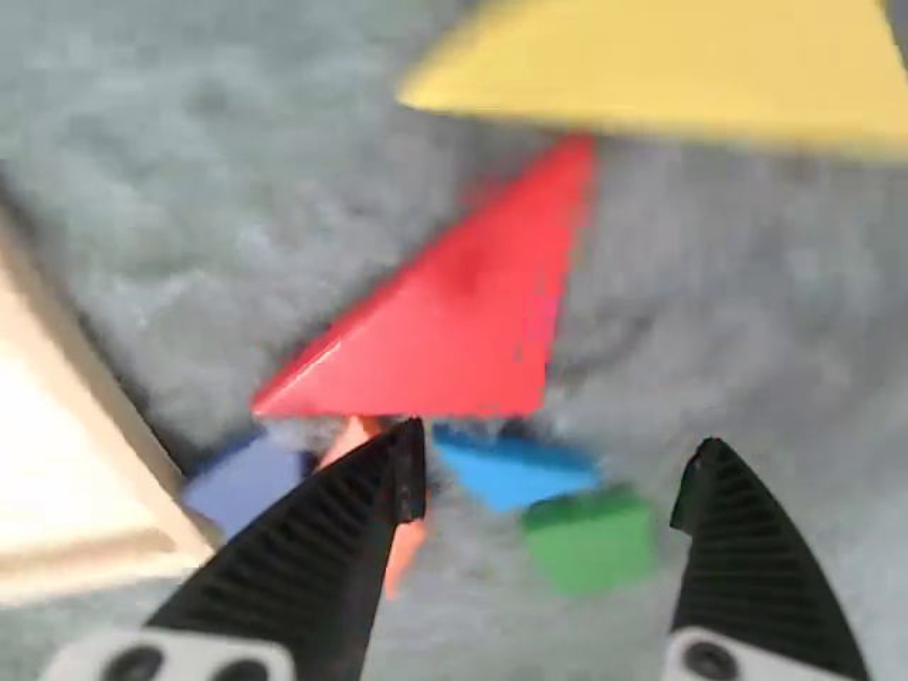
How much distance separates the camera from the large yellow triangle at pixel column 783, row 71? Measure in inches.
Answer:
around 4.3 inches
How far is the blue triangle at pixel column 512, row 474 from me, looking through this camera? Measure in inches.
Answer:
around 6.7 inches
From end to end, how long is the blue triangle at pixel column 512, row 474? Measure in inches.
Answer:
around 1.5 inches
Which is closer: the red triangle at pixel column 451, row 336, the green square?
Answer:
the red triangle
